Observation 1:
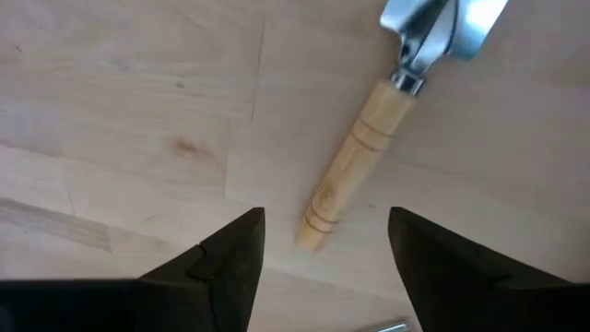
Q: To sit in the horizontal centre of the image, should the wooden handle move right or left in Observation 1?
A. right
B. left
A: B
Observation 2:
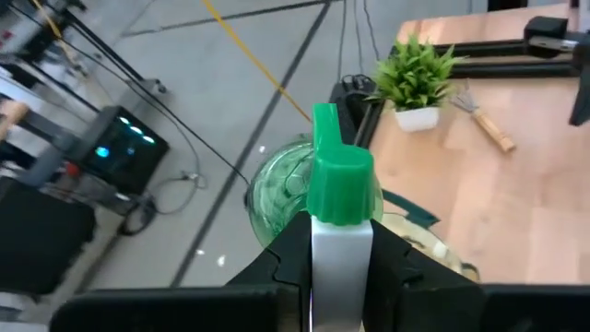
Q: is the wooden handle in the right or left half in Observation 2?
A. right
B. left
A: A
